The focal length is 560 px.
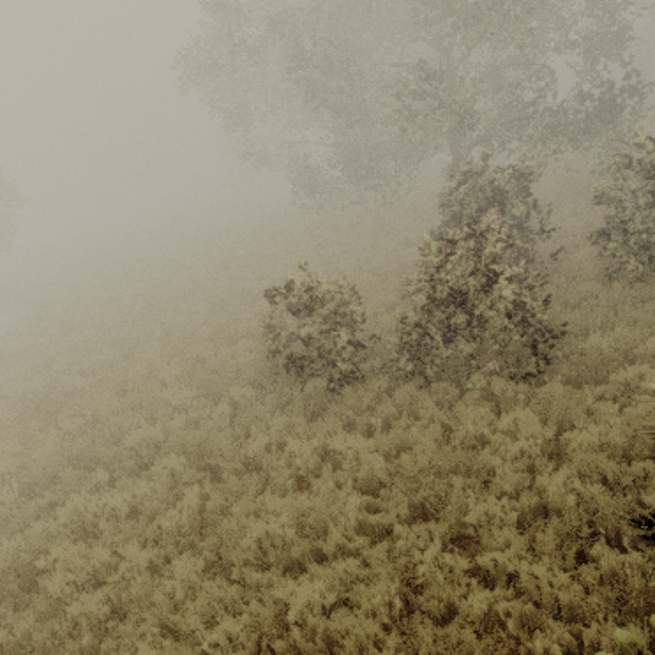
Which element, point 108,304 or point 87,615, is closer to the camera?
point 87,615

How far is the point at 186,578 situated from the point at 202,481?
8.38ft

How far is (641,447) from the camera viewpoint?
6934 mm

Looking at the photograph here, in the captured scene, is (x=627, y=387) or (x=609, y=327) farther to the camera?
(x=609, y=327)

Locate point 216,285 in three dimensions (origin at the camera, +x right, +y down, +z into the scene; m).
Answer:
(-4.27, -1.60, 21.34)

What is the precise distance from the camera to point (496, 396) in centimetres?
917

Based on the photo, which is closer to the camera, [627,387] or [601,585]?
[601,585]

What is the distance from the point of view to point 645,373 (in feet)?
28.6

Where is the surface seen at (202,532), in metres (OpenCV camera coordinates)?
(-1.78, 2.90, 7.93)

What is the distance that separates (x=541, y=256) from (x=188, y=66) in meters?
19.6

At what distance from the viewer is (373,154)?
25.5 m

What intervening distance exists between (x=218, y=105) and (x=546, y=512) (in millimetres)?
24303

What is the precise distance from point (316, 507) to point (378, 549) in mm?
1158

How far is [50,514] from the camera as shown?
8.94 meters

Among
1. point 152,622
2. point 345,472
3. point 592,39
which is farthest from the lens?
point 592,39

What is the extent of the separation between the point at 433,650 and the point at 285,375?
678 centimetres

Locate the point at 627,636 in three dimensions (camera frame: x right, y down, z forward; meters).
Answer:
(1.88, 1.95, 3.63)

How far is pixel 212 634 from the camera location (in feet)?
18.9

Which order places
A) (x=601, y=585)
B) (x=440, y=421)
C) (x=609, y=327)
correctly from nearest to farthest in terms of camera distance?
1. (x=601, y=585)
2. (x=440, y=421)
3. (x=609, y=327)

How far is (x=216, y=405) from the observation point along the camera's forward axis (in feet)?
37.6

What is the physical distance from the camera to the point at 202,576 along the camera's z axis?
6839 millimetres

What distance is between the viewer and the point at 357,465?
8223 mm

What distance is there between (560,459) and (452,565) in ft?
7.09
